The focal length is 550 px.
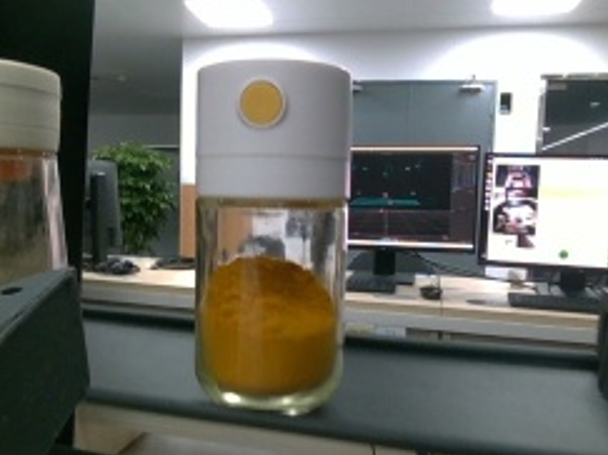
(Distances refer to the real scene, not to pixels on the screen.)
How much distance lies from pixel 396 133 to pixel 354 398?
4936 millimetres

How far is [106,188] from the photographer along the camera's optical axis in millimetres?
2209

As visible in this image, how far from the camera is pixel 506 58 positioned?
4970 mm

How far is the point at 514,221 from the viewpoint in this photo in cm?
172.7

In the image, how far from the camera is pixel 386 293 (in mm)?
1648

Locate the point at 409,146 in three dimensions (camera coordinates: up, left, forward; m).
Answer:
(0.272, -0.352, 1.856)

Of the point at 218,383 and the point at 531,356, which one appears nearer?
the point at 218,383

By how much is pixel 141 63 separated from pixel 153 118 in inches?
23.32

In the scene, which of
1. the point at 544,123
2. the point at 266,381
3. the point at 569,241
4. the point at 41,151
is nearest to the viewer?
the point at 266,381

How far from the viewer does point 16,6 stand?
1.527 metres

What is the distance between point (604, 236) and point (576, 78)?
12.301ft

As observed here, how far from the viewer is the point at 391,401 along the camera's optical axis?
0.210m

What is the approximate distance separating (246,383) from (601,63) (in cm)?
552.2

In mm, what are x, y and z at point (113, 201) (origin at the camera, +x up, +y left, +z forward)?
(108, 793, 2262)

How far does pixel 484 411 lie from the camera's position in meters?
0.204

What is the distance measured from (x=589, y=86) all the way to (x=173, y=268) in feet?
14.128

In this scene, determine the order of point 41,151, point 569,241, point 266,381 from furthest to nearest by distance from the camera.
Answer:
point 569,241 → point 41,151 → point 266,381

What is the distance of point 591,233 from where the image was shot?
5.425 feet

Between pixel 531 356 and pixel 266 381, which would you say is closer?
pixel 266 381

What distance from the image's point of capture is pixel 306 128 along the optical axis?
0.639ft

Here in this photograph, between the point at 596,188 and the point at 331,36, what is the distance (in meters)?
4.072

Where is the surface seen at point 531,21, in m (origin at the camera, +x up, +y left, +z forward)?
(1.827, -2.016, 4.938)

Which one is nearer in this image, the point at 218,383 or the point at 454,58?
the point at 218,383
